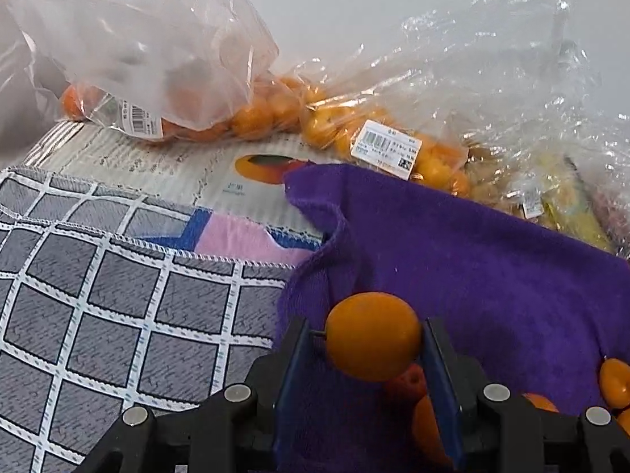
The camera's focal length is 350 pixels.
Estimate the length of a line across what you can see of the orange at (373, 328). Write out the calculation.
Real span ≈ 3.0 cm
Edges: (373, 292), (373, 381)
Span in pixels = 381 − 292 = 89 px
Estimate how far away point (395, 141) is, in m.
0.300
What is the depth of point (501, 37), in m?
0.267
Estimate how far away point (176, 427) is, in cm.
6.5
